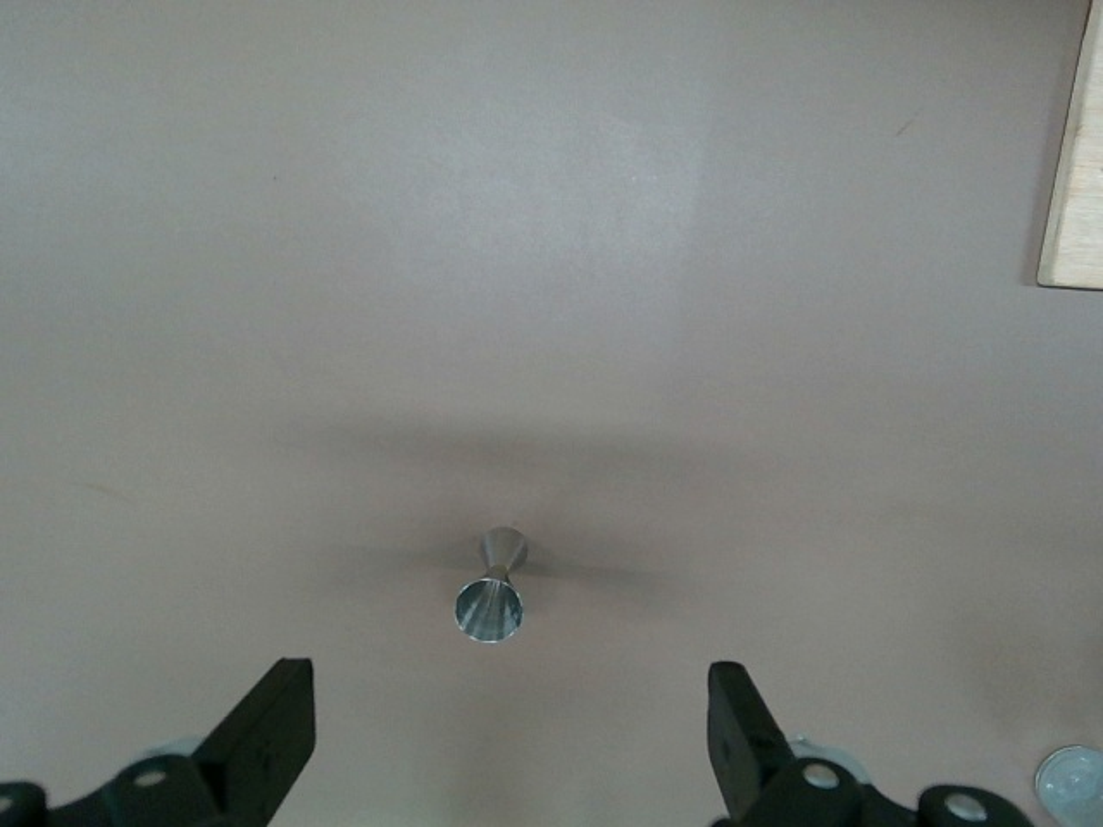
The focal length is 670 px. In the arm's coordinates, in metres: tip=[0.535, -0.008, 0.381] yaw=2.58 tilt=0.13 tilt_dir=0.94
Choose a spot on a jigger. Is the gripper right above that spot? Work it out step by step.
Jigger: pixel (492, 596)
Spot straight below the gripper: (548, 395)
Offset right in the image ≈ -0.040 m
Offset up in the image ≈ -0.121 m
Image right, in the arm's axes = (cos(yaw), sin(yaw)) = (cos(2.58), sin(2.58)) = (-0.846, 0.533)
Image up, in the arm's axes = (-sin(yaw), cos(yaw)) = (-0.533, -0.846)
Move = offset right × image right + offset up × image up = -0.040 × (-0.846, 0.533) + (-0.121) × (-0.533, -0.846) = (0.098, 0.081) m
Goal = tip + move = (0.535, -0.008) + (0.098, 0.081) = (0.633, 0.073) m
Distance to move = √(0.098² + 0.081²) = 0.127 m
Lined up (within 0.02 m)? 0.127 ≥ 0.02, so no
